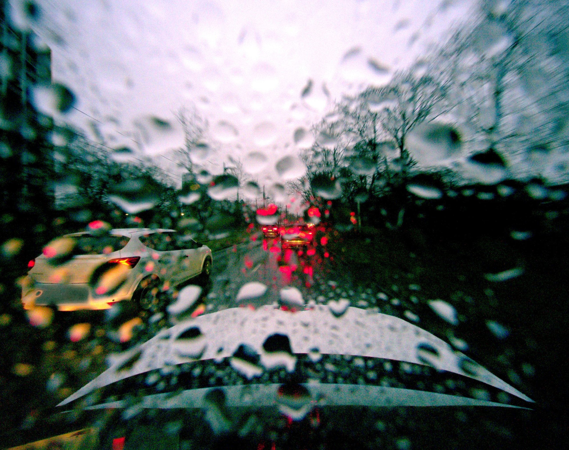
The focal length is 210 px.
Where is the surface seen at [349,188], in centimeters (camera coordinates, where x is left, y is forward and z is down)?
(-1139, 3994, -646)

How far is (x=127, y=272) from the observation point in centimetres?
326

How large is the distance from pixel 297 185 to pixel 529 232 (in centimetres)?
2771

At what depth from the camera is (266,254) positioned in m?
11.2

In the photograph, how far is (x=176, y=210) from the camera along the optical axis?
190 feet

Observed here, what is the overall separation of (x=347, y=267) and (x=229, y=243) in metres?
11.1

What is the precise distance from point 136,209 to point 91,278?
47.8 metres

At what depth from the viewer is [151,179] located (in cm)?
2235

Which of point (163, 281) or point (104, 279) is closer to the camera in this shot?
point (104, 279)

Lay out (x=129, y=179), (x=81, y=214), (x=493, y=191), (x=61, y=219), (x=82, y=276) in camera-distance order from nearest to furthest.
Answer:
(x=82, y=276), (x=493, y=191), (x=129, y=179), (x=61, y=219), (x=81, y=214)

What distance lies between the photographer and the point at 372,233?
13054 mm

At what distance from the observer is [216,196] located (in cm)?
4275

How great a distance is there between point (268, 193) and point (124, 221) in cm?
2488

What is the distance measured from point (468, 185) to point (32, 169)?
23711 mm

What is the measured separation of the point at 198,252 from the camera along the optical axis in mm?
5701

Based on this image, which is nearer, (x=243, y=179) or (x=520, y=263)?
(x=520, y=263)

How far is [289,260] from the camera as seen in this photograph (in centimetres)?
1125

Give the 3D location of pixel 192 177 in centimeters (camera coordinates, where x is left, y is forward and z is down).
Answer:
(556, 1236, -262)

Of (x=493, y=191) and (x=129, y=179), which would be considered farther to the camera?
(x=129, y=179)

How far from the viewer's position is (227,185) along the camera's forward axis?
74.7ft

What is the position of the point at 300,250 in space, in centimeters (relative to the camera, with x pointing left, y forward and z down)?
(-64, 1133, 142)

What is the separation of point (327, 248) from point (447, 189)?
660 cm

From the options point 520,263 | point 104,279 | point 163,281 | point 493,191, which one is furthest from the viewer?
point 493,191
